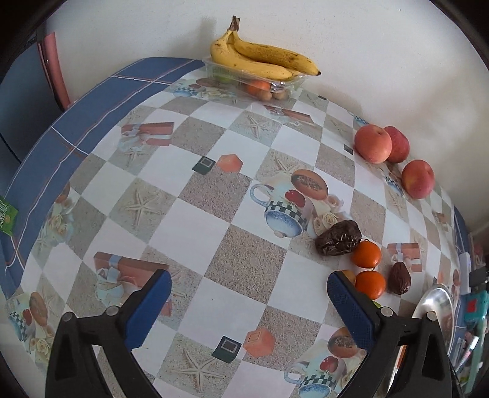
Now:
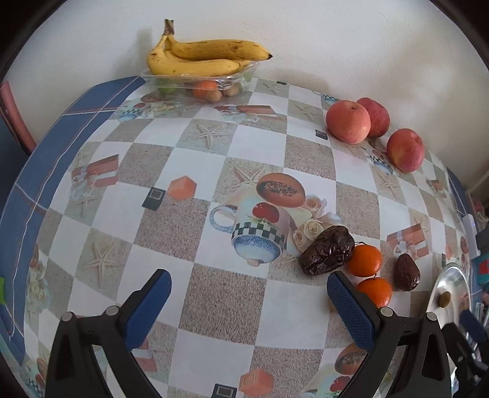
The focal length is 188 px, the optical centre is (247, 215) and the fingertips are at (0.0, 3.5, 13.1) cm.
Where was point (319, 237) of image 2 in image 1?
[334, 225]
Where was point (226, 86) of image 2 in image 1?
[278, 90]
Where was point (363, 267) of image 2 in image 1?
[365, 258]
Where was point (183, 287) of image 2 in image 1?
[216, 242]
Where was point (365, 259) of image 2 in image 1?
[368, 252]
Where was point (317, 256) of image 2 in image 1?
[331, 239]
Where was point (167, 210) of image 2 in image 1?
[214, 177]
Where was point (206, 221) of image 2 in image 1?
[247, 193]
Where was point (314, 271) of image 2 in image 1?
[326, 251]
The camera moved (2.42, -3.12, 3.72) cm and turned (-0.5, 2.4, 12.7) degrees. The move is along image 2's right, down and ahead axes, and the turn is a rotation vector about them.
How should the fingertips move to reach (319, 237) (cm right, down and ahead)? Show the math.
Match in image 1: (334, 225)
Lens distortion: small
With the camera's turn undone = (334, 225) rotated by (0.5, -2.4, -12.7) degrees = (325, 205)
Disparity in y = 205 - 237 = -32 px
Pixels from centre = 205 - 215 = -10 px
Depth = (focal length * move down - pixels from centre * move ahead) / disparity = (188 * (-3.12) - (-10) * 3.72) / (-32) = (-586.56 - (-37.2)) / (-32) = -549.36 / (-32) = 17.2 cm
Right of the camera ≈ 7.0 cm
Down from the camera ≈ 2.1 cm
From the fingertips = (right, down, depth) - fingertips = (7.0, 2.1, 17.2) - (0.0, 3.5, 13.1) = (7.0, -1.4, 4.1) cm
If I closed now, would that point be between the fingertips? no
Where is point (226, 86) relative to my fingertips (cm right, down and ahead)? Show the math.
Match in image 1: (278, 90)
Lens distortion: too large to triangulate
Depth ≈ 22.8 cm
Right of the camera ≈ -3.1 cm
Down from the camera ≈ -18.9 cm
From the fingertips = (right, down, depth) - fingertips = (-3.1, -18.9, 22.8) - (0.0, 3.5, 13.1) = (-3.1, -22.4, 9.7) cm
If I closed now, would that point be between the fingertips? no
